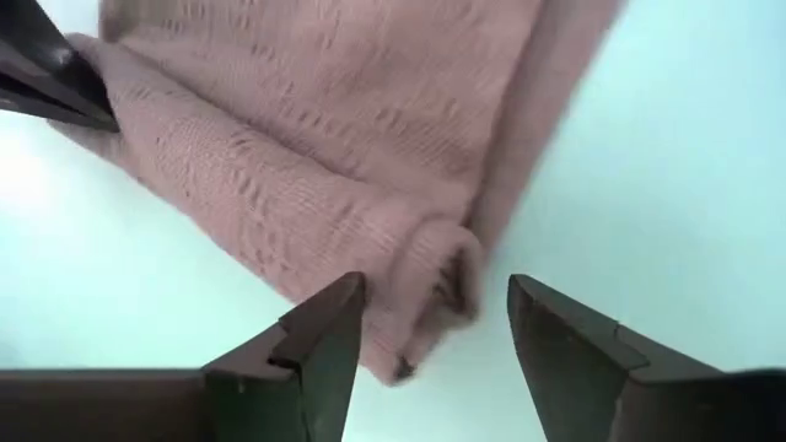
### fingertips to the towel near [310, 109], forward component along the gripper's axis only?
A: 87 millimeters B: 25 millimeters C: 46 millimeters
A

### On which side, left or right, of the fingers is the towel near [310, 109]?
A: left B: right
A

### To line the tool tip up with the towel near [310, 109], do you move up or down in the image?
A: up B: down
A

